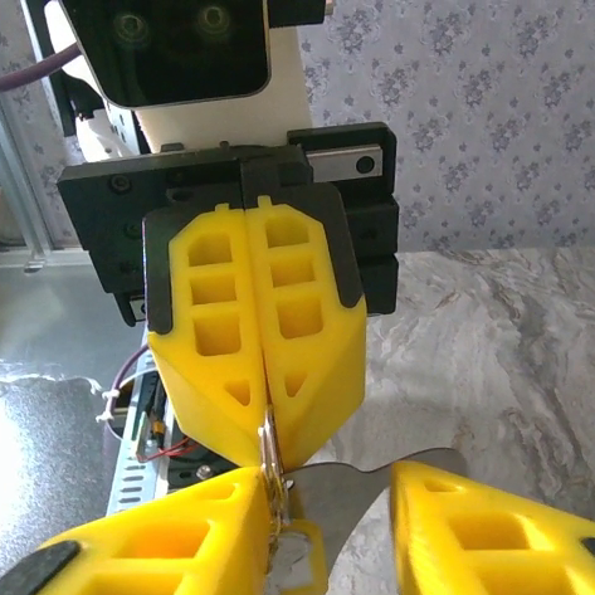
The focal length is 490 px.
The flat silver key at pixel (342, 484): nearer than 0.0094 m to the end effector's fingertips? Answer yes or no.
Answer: No
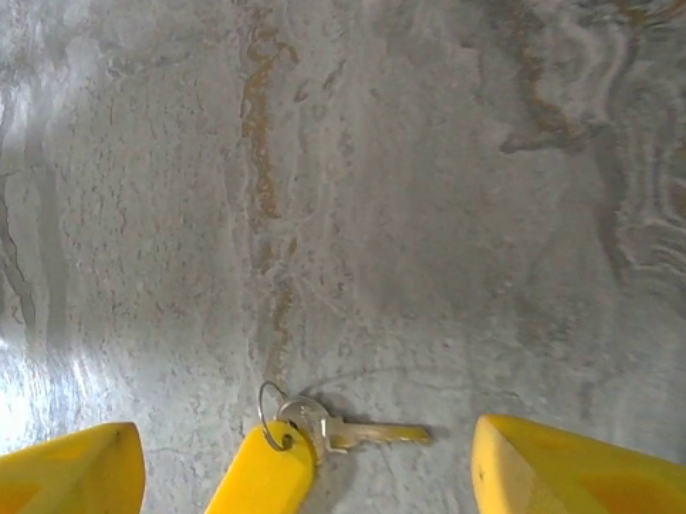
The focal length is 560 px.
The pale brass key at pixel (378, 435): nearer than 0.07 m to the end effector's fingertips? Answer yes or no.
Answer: Yes
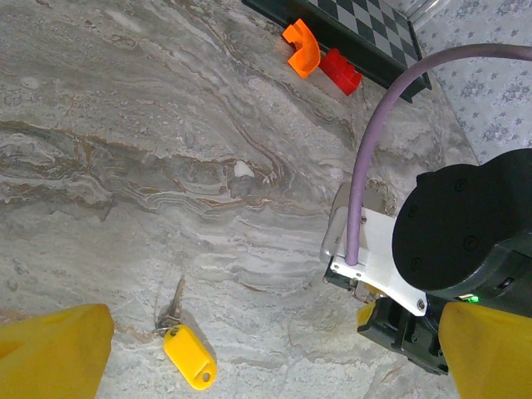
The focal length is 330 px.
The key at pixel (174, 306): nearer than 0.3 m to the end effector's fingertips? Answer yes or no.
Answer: Yes
